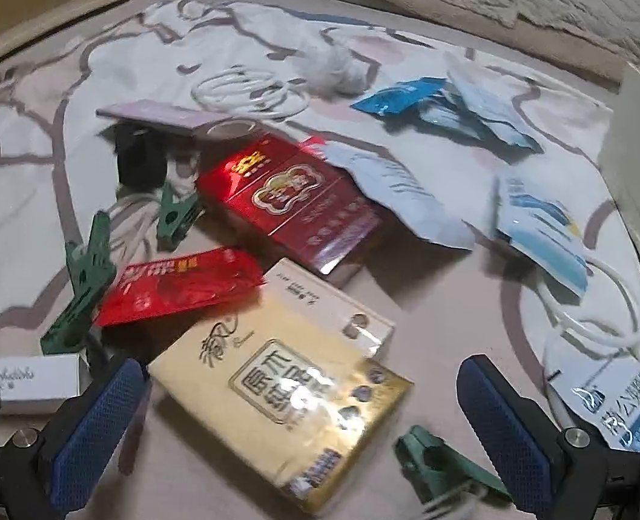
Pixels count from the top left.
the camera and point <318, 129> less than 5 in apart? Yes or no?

No

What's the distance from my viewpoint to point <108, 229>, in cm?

Around 16.5 cm

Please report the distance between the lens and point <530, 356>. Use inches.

Around 5.9 in

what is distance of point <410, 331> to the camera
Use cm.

Around 15.8 cm

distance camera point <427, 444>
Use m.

Around 0.117 m

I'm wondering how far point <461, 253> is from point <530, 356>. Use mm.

Around 67 mm

